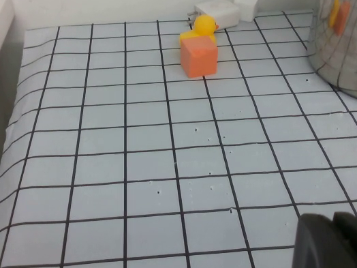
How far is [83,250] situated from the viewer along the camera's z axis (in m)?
0.330

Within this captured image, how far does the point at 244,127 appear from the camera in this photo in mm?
449

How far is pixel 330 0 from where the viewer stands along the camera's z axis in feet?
1.493

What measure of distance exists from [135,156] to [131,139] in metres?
0.026

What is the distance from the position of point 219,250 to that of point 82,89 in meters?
0.275

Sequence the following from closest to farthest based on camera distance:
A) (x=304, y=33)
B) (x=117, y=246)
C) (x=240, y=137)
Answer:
(x=117, y=246) < (x=240, y=137) < (x=304, y=33)

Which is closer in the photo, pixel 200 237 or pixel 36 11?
pixel 200 237

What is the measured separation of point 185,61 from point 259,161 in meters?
0.183

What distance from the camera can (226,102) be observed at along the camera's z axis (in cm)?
48.3

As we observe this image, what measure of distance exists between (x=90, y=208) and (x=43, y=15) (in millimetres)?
397

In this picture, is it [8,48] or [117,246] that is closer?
[117,246]

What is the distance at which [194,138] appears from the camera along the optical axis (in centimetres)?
43.4

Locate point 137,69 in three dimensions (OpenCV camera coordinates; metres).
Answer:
(-0.054, -0.084, 0.540)

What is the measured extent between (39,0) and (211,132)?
369 millimetres

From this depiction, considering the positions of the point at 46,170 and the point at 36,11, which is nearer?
the point at 46,170

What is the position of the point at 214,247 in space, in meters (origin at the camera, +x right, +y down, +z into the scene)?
(0.029, 0.092, 0.332)

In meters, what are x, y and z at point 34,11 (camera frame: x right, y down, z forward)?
(-0.222, -0.189, 0.636)

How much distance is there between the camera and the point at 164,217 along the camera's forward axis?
35.4 centimetres

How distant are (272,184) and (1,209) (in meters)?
0.247

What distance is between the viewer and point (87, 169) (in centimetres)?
39.9

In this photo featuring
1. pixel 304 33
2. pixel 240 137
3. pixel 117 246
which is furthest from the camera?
pixel 304 33

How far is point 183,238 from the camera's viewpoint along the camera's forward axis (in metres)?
0.338

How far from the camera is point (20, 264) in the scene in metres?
0.319
